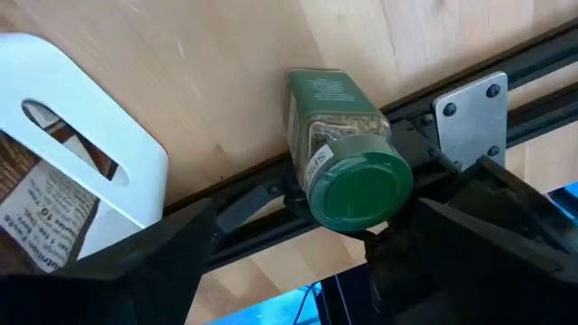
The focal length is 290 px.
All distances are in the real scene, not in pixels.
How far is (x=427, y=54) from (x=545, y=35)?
0.276 ft

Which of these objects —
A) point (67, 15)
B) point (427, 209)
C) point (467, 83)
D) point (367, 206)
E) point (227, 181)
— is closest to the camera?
point (427, 209)

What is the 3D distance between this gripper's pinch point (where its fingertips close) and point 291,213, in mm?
152

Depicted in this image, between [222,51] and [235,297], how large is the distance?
27.7 cm

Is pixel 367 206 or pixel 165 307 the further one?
pixel 367 206

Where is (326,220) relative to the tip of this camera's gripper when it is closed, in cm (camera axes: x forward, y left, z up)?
(2.0, -0.7, -0.8)

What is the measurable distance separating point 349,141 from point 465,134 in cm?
14.3

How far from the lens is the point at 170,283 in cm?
7.4

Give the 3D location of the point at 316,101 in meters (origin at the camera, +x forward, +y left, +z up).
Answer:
(0.150, -0.015, 0.031)

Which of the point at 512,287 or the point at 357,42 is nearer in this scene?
the point at 512,287

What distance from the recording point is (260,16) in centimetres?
17.7

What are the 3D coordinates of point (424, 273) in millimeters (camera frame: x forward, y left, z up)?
(122, -57, -47)

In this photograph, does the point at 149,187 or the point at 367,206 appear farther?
the point at 149,187

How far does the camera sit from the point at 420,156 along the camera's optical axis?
0.168 metres

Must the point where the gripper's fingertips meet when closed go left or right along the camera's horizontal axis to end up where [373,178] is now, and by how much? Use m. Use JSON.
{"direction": "right", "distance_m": 0.025}

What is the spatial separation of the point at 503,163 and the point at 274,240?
182 millimetres

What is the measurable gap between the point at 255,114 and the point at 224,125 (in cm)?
2.4

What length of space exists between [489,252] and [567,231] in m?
0.043

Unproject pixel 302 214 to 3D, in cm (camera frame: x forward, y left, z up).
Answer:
(24.2, -1.3, -4.3)

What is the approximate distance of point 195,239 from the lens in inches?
3.44

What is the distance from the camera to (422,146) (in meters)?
0.172

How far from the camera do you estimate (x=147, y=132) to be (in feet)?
0.693

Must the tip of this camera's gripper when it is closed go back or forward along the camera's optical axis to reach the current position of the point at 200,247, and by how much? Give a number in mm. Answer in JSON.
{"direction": "back", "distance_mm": 17}

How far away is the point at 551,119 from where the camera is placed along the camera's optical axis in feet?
0.744

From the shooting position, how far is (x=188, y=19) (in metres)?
0.173

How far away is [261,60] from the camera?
0.192 meters

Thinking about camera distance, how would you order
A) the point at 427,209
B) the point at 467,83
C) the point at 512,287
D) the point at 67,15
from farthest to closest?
the point at 467,83 > the point at 67,15 > the point at 427,209 > the point at 512,287
